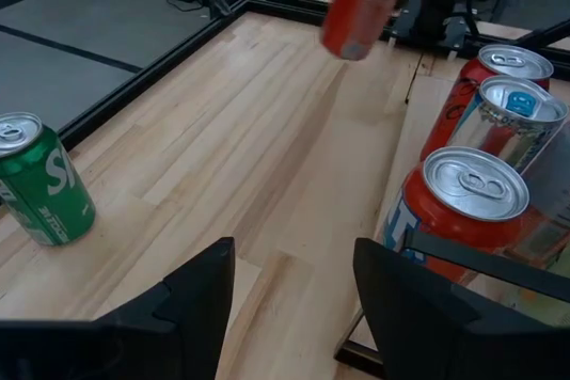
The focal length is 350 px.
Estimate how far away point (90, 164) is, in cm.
42.3
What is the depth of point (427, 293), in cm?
7.0
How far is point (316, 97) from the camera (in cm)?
52.7
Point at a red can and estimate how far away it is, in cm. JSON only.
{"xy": [463, 196], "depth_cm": 18.1}
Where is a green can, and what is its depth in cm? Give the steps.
Location: (20, 163)
Edges: (4, 203), (64, 150)
Span in pixels = sqrt((64 - 4)^2 + (203 - 150)^2) = 80 px
Physical span: about 6.5 cm
Depth = focal length * physical span / span in pixels = 350 * 6.5 / 80 = 28.4 cm
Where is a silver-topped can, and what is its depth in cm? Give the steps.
Location: (513, 116)
Edges: (470, 101), (543, 145)
Span in pixels = sqrt((543 - 470)^2 + (145 - 101)^2) = 85 px
Physical span: about 5.3 cm
Depth = focal length * physical span / span in pixels = 350 * 5.3 / 85 = 21.8 cm
